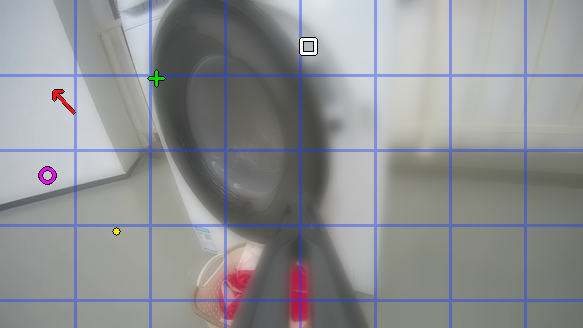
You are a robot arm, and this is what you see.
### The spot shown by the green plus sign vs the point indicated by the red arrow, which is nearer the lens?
Of the two, the spot shown by the green plus sign and the point indicated by the red arrow, the one nearest the camera is the spot shown by the green plus sign.

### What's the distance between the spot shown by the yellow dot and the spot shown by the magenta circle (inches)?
distance from the spot shown by the yellow dot to the spot shown by the magenta circle is roughly 40.3 inches

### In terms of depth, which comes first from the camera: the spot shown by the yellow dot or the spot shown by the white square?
Of the spot shown by the yellow dot and the spot shown by the white square, the lower depth value goes to the spot shown by the white square.

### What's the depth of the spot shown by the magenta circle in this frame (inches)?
The scene depth at the spot shown by the magenta circle is 59.1 inches.

